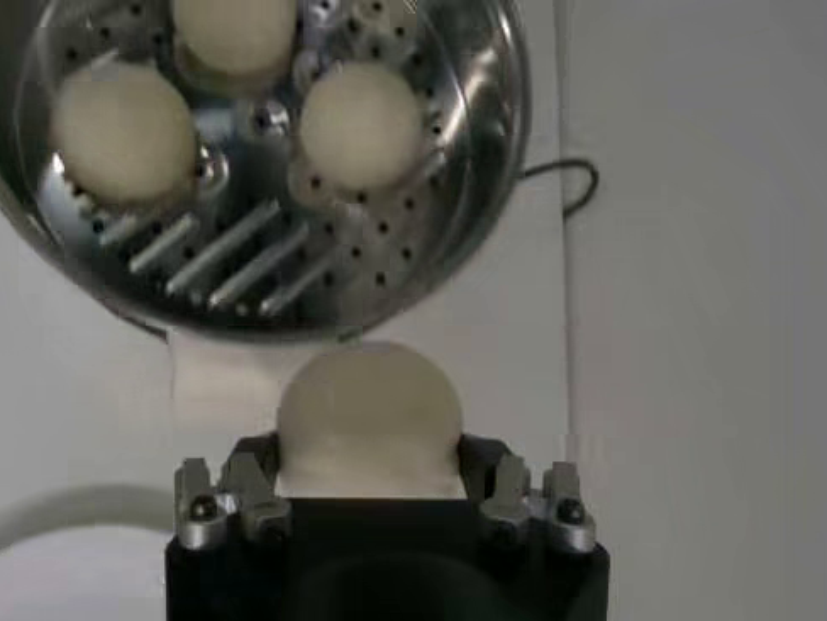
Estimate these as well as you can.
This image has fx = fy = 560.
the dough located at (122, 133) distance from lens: 28.9 centimeters
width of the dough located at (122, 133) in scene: 7.5 centimeters
